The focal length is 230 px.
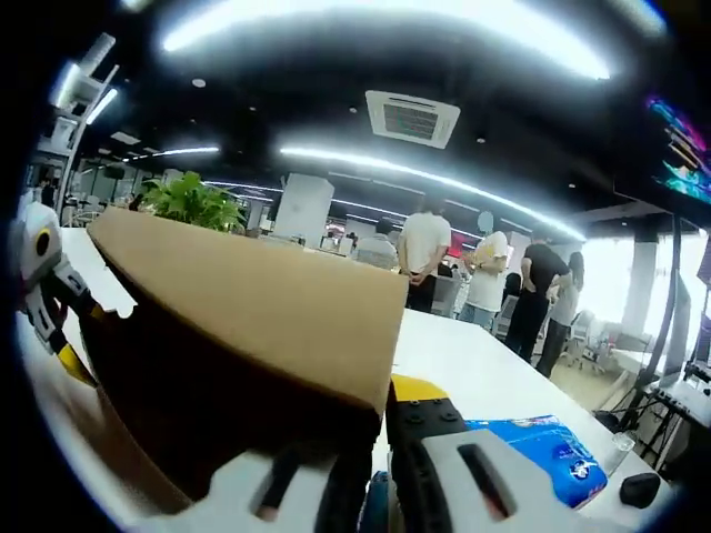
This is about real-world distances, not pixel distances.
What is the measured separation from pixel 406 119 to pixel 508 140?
123.6 centimetres

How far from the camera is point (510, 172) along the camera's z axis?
2.78 metres

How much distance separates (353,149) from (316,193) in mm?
1958

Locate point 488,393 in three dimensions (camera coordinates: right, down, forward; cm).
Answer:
(23.1, 25.0, 38.4)

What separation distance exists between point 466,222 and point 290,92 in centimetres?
409.0

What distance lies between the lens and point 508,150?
90.53 inches

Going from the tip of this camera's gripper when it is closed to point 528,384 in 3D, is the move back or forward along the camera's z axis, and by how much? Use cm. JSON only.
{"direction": "forward", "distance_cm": 30.7}

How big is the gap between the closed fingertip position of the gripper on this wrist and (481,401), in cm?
34.6

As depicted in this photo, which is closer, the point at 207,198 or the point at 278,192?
the point at 207,198

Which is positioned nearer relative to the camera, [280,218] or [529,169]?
[529,169]

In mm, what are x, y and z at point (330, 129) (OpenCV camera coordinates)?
(-608, -1985, 2826)

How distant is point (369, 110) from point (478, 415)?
2704 mm

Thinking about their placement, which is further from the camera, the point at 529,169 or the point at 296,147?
the point at 296,147

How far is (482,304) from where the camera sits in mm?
2111

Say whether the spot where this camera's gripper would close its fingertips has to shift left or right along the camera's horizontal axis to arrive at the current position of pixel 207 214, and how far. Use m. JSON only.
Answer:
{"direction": "left", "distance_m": 0.503}

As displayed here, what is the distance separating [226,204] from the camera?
1.974 ft

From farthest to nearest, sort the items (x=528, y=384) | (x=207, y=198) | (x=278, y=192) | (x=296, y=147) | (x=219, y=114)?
(x=278, y=192) → (x=296, y=147) → (x=219, y=114) → (x=207, y=198) → (x=528, y=384)

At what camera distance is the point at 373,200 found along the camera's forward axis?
4.96 metres

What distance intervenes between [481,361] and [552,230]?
197.00 inches

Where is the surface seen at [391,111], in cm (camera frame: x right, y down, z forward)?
(19.0, -168.8, 207.0)

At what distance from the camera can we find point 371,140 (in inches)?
118.00

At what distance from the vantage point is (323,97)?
2.10m

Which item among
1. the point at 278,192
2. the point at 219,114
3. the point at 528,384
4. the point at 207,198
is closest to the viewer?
the point at 528,384

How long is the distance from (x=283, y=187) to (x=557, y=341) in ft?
19.29

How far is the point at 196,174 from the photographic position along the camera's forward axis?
0.50 metres

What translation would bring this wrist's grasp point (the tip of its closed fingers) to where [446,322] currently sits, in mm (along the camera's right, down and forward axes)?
(302, 172, 836)

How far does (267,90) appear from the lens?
1.96 meters
